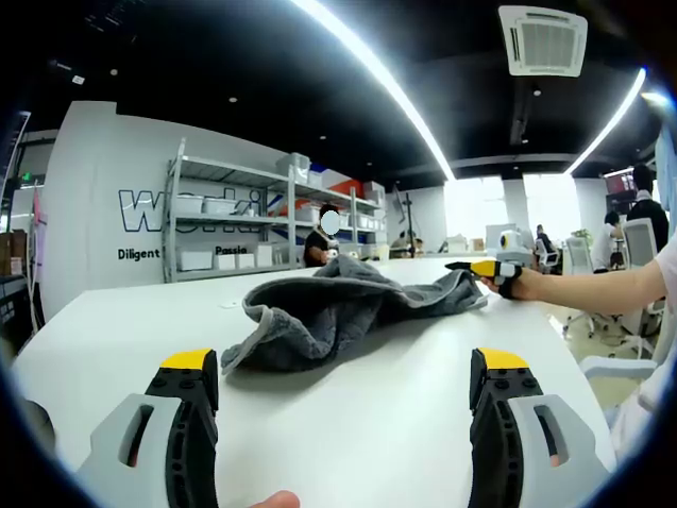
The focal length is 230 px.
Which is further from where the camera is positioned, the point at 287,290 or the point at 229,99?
the point at 229,99

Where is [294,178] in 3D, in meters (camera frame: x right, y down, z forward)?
(-0.596, -1.035, 2.915)

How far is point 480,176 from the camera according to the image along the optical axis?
4842mm

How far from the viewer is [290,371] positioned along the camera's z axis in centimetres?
19.0

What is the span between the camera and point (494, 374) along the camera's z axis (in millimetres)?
67

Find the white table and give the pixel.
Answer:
(125, 339)

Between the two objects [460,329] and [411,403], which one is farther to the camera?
[460,329]

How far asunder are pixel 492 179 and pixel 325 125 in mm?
4600

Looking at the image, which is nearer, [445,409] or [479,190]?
[445,409]

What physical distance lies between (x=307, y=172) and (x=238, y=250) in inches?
57.98

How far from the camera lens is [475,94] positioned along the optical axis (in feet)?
6.934

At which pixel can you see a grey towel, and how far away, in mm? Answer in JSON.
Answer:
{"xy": [333, 307], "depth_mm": 236}

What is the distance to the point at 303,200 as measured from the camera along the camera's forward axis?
383.0cm

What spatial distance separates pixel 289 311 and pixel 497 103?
391.2cm

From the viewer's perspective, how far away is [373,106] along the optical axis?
261.8cm

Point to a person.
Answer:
[317, 246]

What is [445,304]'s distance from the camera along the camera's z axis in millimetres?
321

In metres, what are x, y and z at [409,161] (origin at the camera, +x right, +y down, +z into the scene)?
(1.583, -2.076, 4.551)

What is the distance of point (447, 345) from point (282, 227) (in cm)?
332.9

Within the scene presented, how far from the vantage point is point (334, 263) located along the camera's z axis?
1.133ft
